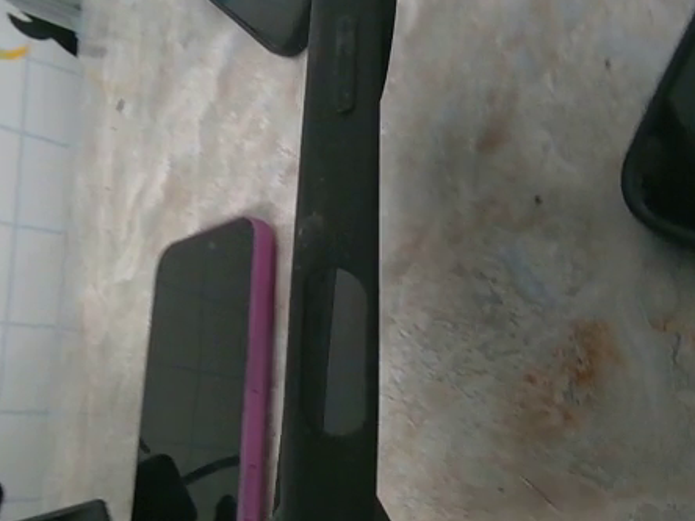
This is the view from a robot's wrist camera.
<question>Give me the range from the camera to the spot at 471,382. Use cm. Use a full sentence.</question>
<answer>Measured from the camera, the spot at 471,382 is 14.5 cm away.</answer>
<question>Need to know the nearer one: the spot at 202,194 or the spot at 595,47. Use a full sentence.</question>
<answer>Between the spot at 202,194 and the spot at 595,47, the one more in the foreground is the spot at 595,47.</answer>
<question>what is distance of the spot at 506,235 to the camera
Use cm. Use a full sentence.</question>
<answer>Measured from the camera, the spot at 506,235 is 14.5 cm away.</answer>
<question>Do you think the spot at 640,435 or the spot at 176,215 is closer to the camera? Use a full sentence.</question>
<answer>When the spot at 640,435 and the spot at 176,215 are compared by distance to the camera, the closer is the spot at 640,435.</answer>
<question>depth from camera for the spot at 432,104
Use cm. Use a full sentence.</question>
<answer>The spot at 432,104 appears at a camera distance of 17.0 cm.</answer>
